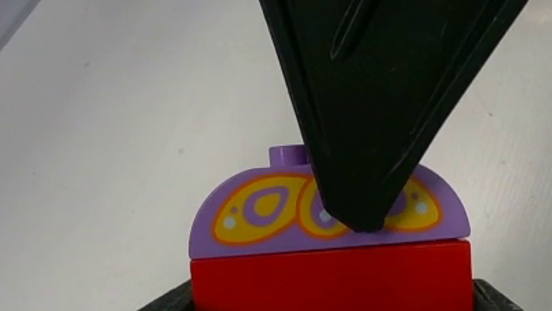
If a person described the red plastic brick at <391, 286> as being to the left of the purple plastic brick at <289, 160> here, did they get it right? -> no
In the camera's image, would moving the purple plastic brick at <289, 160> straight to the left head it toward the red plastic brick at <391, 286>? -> no
